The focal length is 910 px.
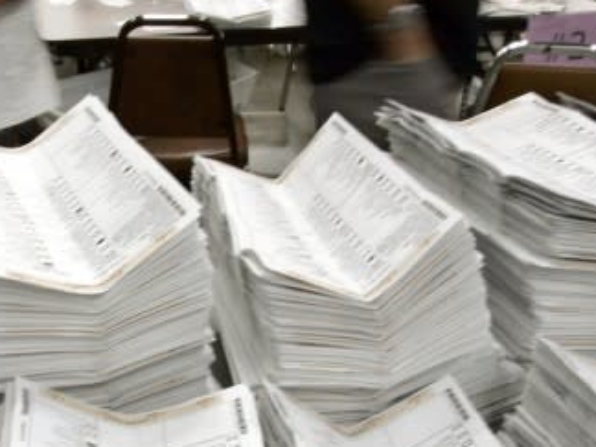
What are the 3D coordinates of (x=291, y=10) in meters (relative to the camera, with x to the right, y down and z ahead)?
(-0.03, -0.71, 3.22)

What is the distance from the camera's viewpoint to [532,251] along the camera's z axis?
1.09 m

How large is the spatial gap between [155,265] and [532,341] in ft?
1.44

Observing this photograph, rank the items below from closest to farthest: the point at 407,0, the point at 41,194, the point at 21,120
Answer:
the point at 41,194
the point at 407,0
the point at 21,120

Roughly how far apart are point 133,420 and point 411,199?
39 centimetres

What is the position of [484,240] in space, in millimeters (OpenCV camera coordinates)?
(216, 23, 1146)

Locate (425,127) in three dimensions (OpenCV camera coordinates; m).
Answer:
(0.17, -0.13, 1.30)

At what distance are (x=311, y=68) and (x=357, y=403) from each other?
0.79 meters

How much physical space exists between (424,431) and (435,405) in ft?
0.12

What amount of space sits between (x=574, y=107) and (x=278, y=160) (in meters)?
2.74

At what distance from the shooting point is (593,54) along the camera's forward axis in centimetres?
248

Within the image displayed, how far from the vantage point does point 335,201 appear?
1153 millimetres

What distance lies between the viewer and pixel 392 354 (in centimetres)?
98

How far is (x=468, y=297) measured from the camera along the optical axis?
1.00m

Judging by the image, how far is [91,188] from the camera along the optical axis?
1065 millimetres

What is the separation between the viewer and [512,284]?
1103 millimetres

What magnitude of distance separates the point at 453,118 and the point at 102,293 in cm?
103

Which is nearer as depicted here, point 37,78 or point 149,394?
point 149,394

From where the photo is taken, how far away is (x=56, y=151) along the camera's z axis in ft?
3.83

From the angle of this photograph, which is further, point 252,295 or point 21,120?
point 21,120

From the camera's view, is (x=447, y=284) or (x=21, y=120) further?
(x=21, y=120)

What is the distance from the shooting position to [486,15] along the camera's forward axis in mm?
3291

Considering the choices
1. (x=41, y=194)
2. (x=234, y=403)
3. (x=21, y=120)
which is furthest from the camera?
(x=21, y=120)
